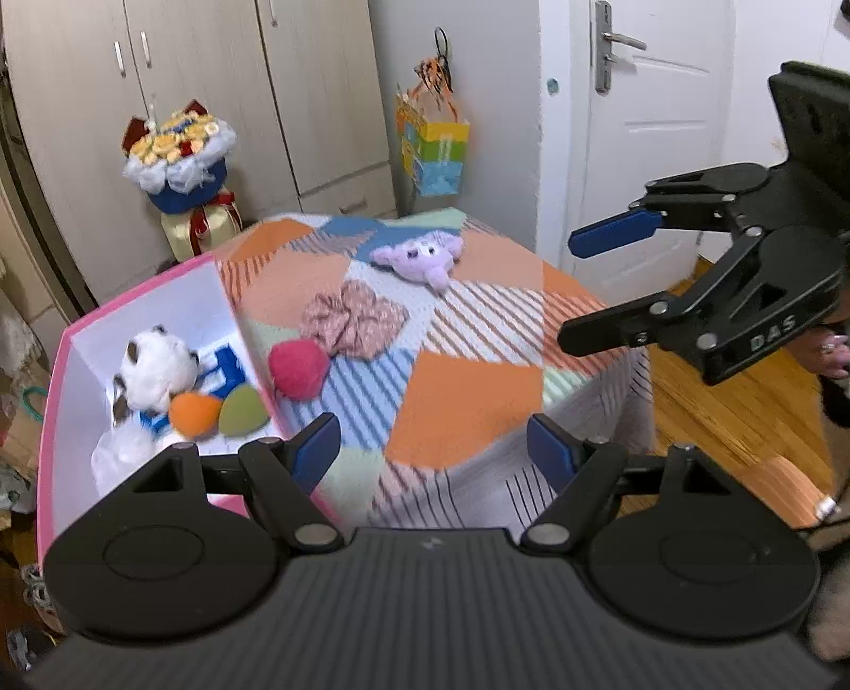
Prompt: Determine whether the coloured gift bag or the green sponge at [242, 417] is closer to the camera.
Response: the green sponge

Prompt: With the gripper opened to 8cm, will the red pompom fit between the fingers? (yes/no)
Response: yes

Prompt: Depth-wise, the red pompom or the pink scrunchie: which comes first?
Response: the red pompom

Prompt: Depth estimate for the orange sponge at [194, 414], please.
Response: 29.3cm

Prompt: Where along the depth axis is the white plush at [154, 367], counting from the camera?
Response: 28.3cm

